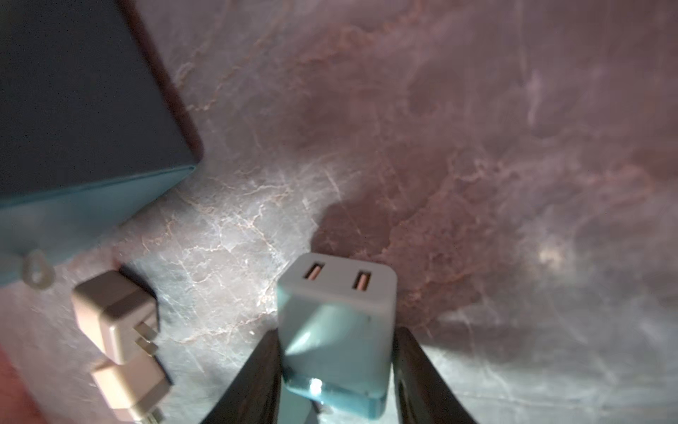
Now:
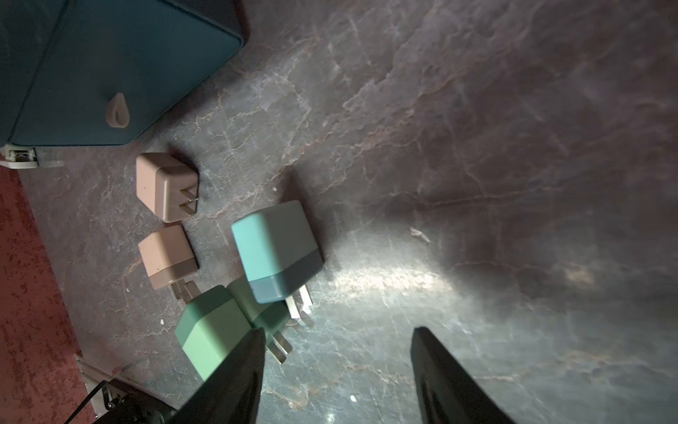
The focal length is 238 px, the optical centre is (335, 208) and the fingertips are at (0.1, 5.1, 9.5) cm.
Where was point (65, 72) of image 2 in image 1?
out of view
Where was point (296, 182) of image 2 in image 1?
[275, 332]
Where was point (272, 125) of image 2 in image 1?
[240, 269]
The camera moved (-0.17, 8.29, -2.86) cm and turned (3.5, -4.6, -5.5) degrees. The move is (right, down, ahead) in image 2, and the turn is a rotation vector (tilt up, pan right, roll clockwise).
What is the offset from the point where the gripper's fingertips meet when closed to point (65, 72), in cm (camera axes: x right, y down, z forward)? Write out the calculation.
In image 1: out of view, so can't triangulate
Depth ≈ 12.4 cm
Right of the camera ≈ -14.1 cm
Down from the camera ≈ -6.6 cm
Offset = (right, down, depth) - fingertips = (-14.1, -6.6, 12.4) - (0.1, 5.1, 9.5) = (-14.2, -11.7, 2.9) cm
Between the fingers? no
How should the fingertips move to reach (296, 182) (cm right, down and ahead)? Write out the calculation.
In image 1: (275, 332)
Lens distortion: small
Without the rotation = (275, 332) rotated by (-3.5, 4.6, 5.5) degrees = (281, 343)
Parallax in y = 343 - 182 = 161 px
Pixels from centre = 343 - 208 = 135 px
Depth = (focal length · move down - pixels from centre · move ahead) / parallax = (238 · 8.29 - 135 · (-2.86)) / 161 = (1973.02 - (-386.1)) / 161 = 2359.12 / 161 = 14.7 cm
Right of the camera = (x - centre x) · depth / focal length = (296 - 335) · 14.7 / 238 = -2.4 cm
Down from the camera = (y - centre y) · depth / focal length = (182 - 208) · 14.7 / 238 = -1.6 cm
Offset = (right, down, depth) - fingertips = (-2.4, -1.6, 14.7) - (0.1, 5.1, 9.5) = (-2.5, -6.7, 5.2) cm
Between the fingers? no
